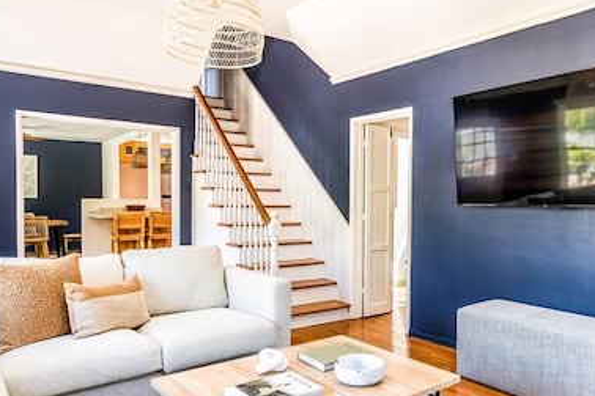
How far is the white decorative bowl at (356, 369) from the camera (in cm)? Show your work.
Edge pixels: (333, 369), (385, 369)
Actual span ~ 21.5 cm
Apparent span = 385 - 333 = 52 px
Focal length ~ 490 px
Depth = focal length * actual span / apparent span = 490 * 21.5 / 52 = 202.6 cm
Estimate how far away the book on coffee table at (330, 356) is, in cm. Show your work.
Edge pixels: (305, 363), (363, 349)
Actual span ~ 28.0 cm
Apparent span = sqrt((363 - 305)**2 + (363 - 349)**2) = 60 px
Depth = focal length * actual span / apparent span = 490 * 28.0 / 60 = 228.7 cm
